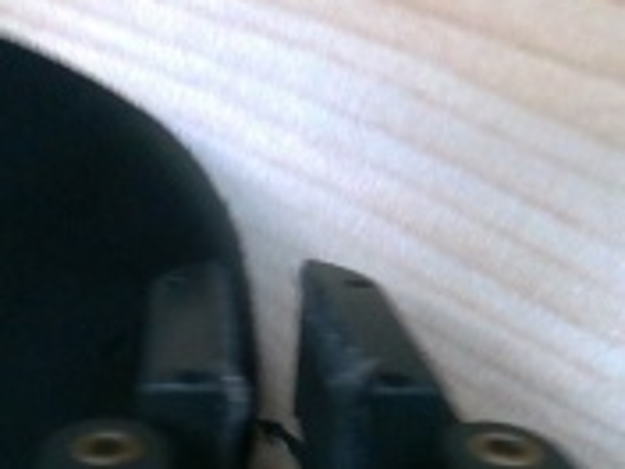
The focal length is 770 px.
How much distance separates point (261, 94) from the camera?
0.14m

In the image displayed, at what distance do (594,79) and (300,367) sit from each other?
78mm

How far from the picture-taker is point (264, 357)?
0.354 ft

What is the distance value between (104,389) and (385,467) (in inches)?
1.96

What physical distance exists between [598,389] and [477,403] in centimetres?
1.7

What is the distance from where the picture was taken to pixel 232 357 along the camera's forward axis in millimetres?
80

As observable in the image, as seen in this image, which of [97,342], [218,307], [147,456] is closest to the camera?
[147,456]

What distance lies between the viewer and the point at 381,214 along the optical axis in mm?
131

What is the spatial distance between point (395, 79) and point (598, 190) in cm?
3.7

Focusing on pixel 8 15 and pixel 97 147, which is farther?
pixel 8 15

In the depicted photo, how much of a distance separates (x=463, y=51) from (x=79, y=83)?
0.07 metres

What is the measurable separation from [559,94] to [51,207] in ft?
0.28

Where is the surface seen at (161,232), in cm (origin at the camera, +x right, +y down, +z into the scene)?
(-2.3, 0.0, 11.5)

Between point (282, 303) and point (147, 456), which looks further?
point (282, 303)

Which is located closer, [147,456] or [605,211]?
[147,456]

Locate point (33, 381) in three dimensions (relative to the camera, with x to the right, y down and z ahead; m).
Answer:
(-0.041, 0.022, 0.109)

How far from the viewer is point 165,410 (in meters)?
0.07

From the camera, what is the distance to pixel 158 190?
0.12 metres

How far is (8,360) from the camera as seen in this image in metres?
0.11

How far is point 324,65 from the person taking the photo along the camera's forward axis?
142mm

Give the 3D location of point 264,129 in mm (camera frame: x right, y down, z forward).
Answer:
(-9, -18, 137)

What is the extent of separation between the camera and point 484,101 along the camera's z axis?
0.14 m

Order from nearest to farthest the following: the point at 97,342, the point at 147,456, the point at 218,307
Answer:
the point at 147,456 → the point at 218,307 → the point at 97,342
